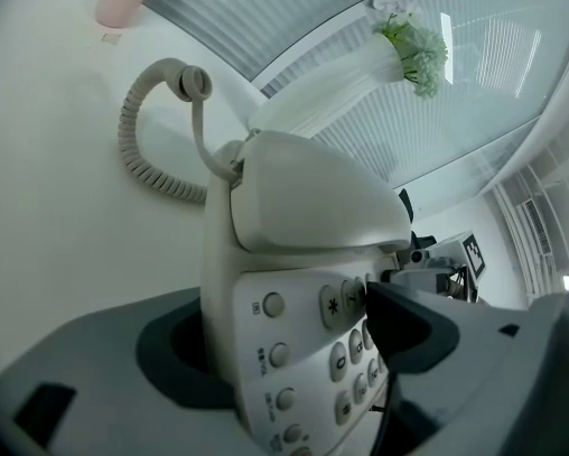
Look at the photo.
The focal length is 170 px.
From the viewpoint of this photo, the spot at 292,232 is 78 millimetres away.
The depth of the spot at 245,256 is 82 millimetres.
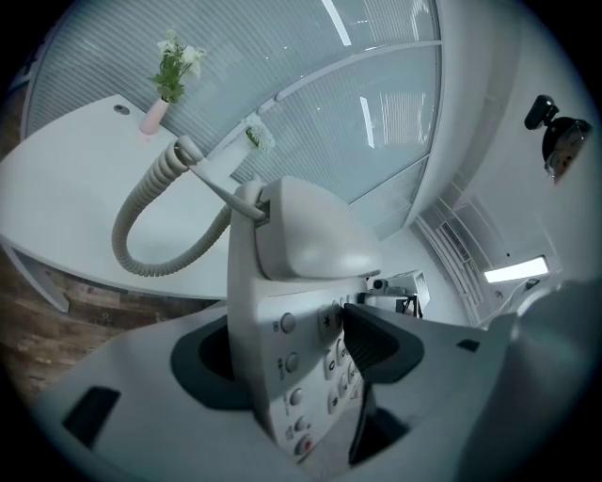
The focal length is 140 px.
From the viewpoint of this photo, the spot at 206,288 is 271 millimetres away.
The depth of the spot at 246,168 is 680 millimetres.
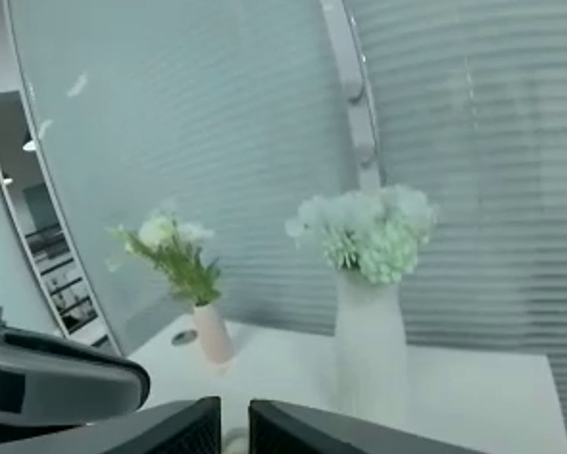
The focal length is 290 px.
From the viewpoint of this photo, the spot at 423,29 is 375 millimetres away.
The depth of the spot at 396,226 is 232 millimetres.
